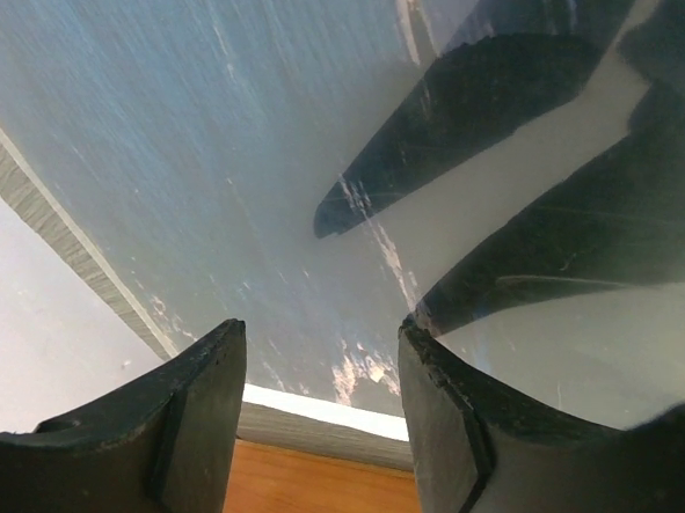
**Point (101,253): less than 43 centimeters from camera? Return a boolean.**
True

